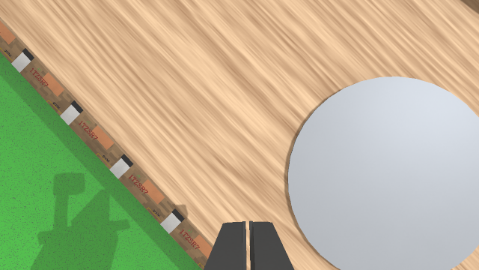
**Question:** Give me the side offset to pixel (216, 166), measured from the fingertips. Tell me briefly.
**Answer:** 1.4 centimetres left to line up with pixel (216, 166).

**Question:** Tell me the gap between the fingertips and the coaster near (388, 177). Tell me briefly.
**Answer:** It's 10.6 centimetres.

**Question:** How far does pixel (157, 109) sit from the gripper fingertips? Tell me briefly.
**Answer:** About 10.9 centimetres straight-line.

